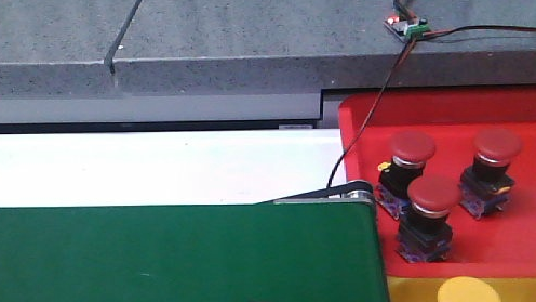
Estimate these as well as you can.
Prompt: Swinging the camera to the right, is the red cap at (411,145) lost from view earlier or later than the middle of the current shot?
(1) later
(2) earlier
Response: 1

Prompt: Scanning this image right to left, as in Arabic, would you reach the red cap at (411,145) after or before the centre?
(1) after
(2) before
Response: 2

